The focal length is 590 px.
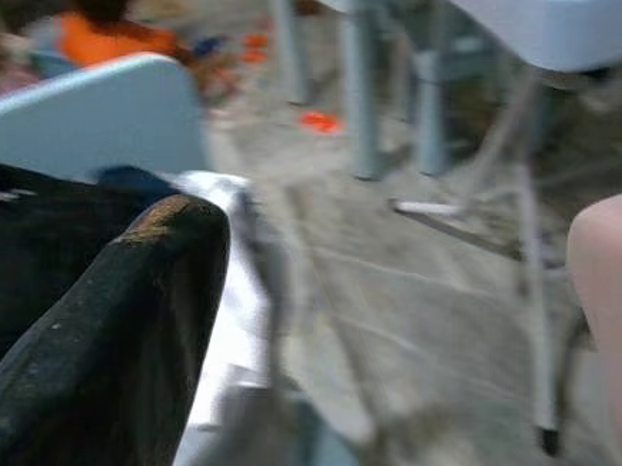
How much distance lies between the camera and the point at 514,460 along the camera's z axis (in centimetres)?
86.4

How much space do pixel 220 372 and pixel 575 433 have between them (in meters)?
0.750

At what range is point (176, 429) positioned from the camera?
3.34 inches

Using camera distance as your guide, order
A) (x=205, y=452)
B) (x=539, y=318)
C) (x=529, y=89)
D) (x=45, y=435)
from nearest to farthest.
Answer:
(x=45, y=435) < (x=205, y=452) < (x=529, y=89) < (x=539, y=318)

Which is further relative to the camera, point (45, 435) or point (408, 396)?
point (408, 396)

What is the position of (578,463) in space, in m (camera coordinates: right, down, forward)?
(0.394, 0.340, 0.845)

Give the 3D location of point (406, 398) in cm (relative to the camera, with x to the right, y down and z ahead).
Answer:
(15.8, 26.9, 96.2)

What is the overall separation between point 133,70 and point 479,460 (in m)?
0.723

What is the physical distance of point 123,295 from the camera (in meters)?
0.070

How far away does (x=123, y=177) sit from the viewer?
46.2cm

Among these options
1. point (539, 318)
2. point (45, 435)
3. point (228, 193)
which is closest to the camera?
point (45, 435)

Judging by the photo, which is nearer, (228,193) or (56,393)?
(56,393)

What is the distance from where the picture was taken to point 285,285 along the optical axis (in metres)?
0.394

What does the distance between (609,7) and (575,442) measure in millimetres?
760

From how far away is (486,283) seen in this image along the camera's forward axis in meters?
1.100

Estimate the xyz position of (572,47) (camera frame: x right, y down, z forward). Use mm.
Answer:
(146, -103, 306)

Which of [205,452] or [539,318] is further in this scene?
[539,318]

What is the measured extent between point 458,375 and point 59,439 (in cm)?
97.6

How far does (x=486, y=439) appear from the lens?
2.927 ft

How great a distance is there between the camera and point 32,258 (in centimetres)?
37.5

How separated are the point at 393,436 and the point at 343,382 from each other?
5.04 inches

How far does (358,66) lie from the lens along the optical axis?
3.960ft

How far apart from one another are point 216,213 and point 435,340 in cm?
98.1
